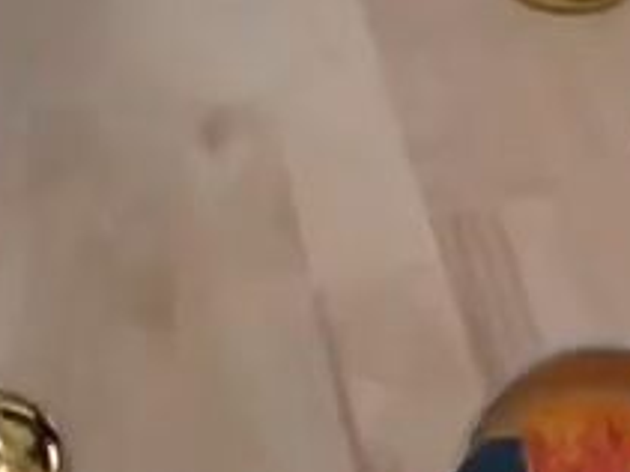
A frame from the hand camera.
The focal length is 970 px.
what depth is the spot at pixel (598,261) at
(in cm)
33.7
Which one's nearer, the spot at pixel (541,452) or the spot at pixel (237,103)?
spot at pixel (541,452)
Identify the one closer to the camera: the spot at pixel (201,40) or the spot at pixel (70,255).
spot at pixel (70,255)
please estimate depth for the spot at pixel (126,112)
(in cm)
40.1
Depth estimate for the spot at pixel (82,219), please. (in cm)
36.7
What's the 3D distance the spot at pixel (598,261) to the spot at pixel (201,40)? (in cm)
19.4
